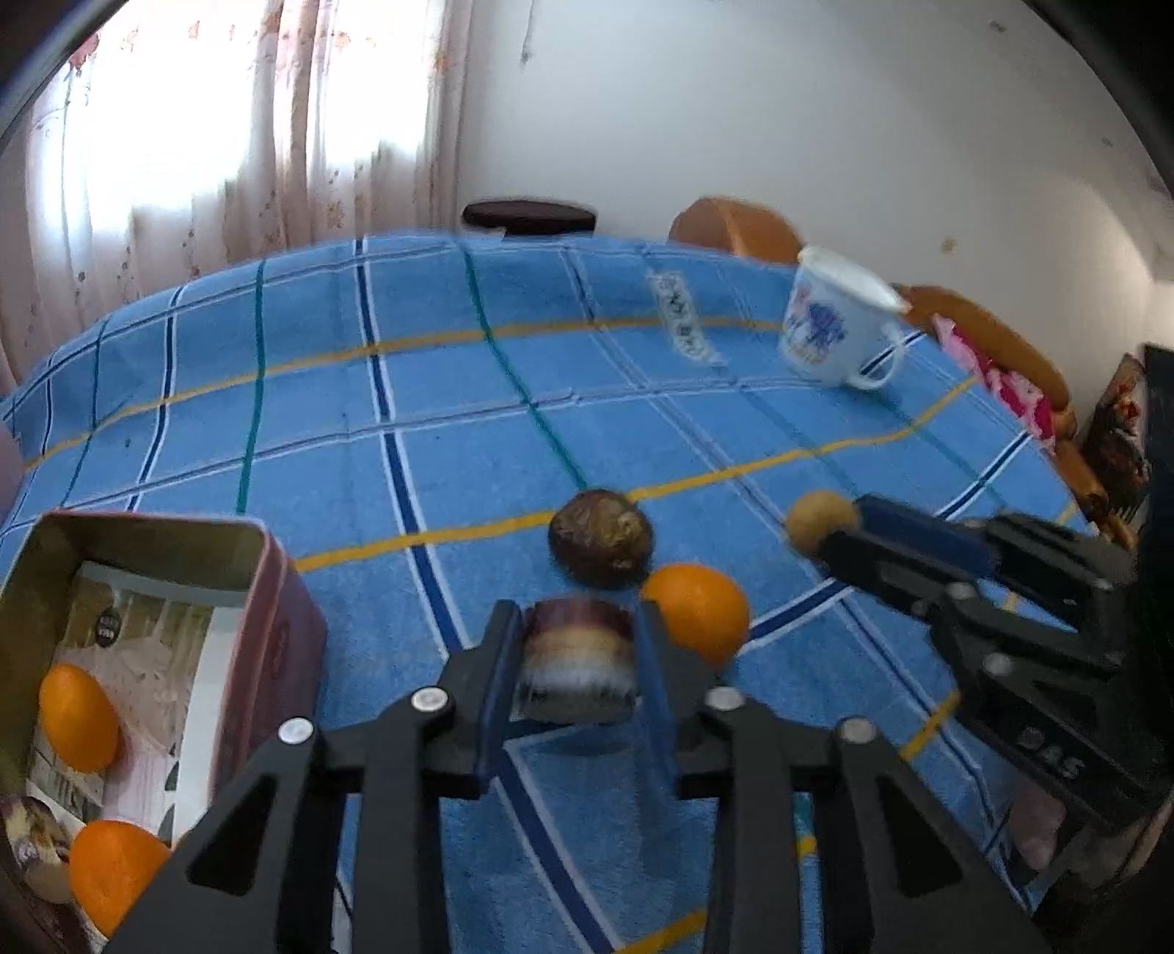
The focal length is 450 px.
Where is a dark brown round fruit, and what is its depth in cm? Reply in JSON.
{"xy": [600, 540], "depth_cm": 15.5}
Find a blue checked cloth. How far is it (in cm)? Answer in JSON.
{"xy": [441, 382], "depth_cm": 24.5}
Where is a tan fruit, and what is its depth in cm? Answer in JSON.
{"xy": [817, 518], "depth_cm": 13.1}
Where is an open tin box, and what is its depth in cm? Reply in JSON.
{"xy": [279, 588], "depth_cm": 10.3}
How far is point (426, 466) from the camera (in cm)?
19.6
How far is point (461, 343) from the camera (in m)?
0.275
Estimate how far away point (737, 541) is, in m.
0.188
